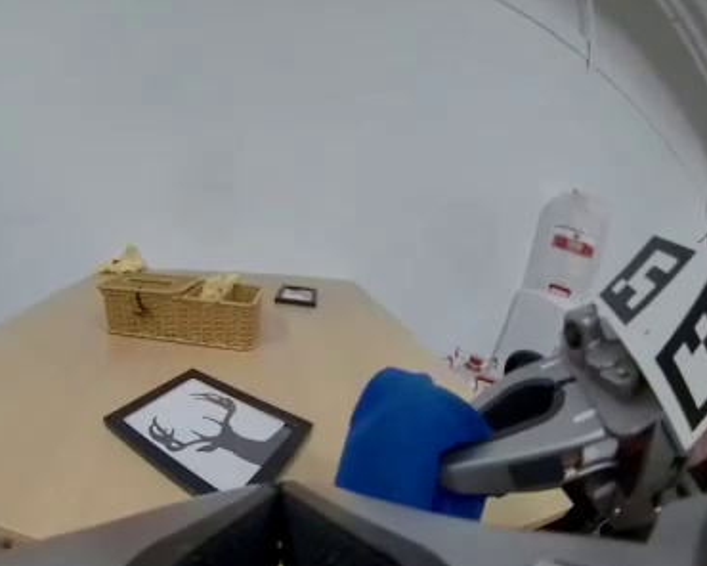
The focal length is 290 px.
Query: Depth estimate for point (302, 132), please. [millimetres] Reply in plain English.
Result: Point (302, 132) sits 988 millimetres from the camera.
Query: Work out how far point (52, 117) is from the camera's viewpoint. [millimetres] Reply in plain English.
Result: The distance from the camera to point (52, 117) is 671 millimetres.
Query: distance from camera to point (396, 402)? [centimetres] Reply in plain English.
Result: Point (396, 402) is at a depth of 16.9 centimetres.
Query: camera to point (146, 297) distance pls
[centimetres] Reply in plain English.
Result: In this image, the depth of point (146, 297) is roughly 41.4 centimetres.
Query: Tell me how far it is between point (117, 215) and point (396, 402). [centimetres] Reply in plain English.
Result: The distance from point (117, 215) to point (396, 402) is 115.7 centimetres.
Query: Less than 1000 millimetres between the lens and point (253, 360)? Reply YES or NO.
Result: YES
